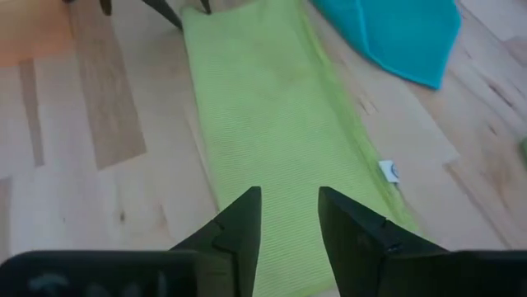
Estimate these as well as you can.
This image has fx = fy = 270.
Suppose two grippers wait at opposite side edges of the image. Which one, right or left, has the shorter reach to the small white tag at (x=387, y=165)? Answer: right
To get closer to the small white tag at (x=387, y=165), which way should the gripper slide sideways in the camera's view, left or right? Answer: right
